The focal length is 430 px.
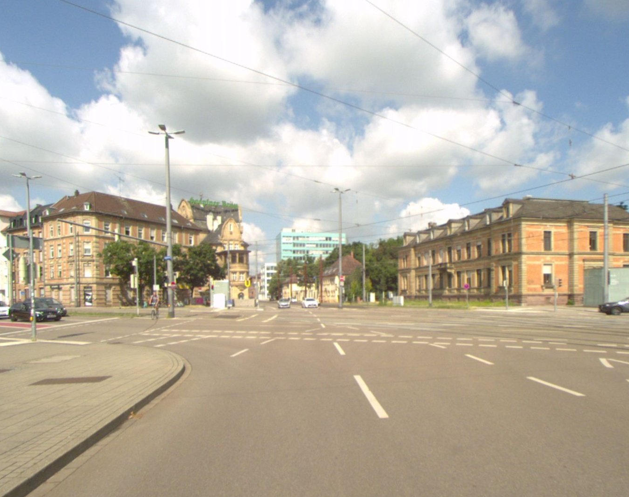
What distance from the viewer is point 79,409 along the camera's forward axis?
20.1 ft

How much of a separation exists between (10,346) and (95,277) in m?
58.3

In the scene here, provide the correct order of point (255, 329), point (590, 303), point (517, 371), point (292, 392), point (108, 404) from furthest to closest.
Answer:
point (590, 303) → point (255, 329) → point (517, 371) → point (292, 392) → point (108, 404)

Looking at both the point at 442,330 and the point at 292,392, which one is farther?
the point at 442,330

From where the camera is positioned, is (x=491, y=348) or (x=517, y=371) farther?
(x=491, y=348)

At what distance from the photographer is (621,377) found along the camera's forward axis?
27.0 feet

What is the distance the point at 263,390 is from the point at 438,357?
17.2 ft

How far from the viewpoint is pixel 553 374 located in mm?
8365

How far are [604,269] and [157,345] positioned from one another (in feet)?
150

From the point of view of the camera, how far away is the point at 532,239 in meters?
52.6

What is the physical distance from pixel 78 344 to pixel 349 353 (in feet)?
38.6

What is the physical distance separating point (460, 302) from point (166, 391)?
54750mm

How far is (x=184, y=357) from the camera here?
39.9ft

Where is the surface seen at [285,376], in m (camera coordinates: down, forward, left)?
(2.75, 8.83, 0.63)

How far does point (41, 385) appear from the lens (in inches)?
315

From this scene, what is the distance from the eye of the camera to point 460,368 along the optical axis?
30.3 feet

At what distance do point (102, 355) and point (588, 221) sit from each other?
58027 mm

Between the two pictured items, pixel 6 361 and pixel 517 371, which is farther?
pixel 6 361

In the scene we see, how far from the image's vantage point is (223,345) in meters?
14.9

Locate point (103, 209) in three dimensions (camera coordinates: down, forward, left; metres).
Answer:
(-5.97, 71.26, 34.55)

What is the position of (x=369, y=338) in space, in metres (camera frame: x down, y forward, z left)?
(3.44, 15.79, -2.07)

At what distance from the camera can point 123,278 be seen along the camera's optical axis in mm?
72627

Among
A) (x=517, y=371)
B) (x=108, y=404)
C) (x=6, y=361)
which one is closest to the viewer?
(x=108, y=404)
